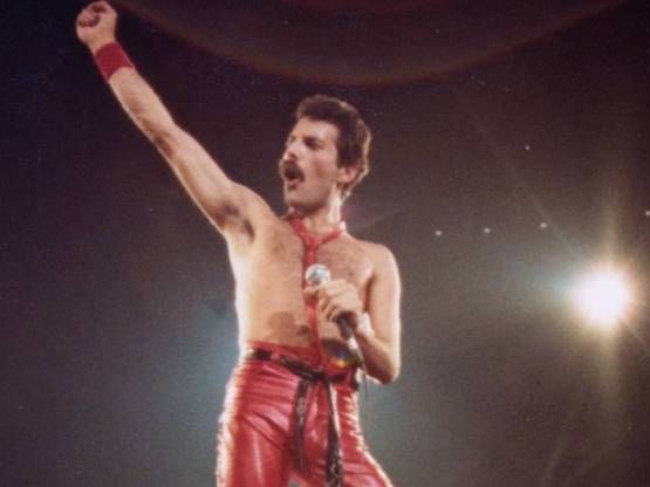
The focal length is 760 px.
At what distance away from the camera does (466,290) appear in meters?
6.21

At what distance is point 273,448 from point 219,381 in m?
3.62

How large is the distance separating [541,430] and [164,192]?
3.51 meters

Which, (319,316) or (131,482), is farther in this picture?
(131,482)

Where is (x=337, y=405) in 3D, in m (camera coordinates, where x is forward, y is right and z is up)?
(2.38, 0.04, -0.51)

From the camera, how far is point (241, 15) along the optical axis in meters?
4.99

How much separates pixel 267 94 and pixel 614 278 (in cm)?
305

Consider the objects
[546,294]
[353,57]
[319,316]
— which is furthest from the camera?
[546,294]

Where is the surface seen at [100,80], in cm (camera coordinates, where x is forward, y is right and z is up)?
(516, -152, 110)

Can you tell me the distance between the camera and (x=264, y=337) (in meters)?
2.38

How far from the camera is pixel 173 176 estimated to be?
5417 millimetres

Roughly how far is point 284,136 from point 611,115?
2382 millimetres

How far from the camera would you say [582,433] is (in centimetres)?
606

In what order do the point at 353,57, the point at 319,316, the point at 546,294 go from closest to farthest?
the point at 319,316 → the point at 353,57 → the point at 546,294

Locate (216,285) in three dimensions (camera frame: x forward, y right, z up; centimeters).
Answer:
(565, -81, -31)

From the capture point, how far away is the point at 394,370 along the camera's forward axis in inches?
95.5

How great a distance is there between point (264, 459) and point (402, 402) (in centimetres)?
401

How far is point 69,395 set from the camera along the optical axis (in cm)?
546

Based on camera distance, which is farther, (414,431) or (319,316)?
(414,431)

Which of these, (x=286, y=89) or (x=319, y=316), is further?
(x=286, y=89)

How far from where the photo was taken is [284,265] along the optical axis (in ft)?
8.10

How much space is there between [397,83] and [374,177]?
80 centimetres

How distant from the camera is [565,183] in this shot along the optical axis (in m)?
5.83
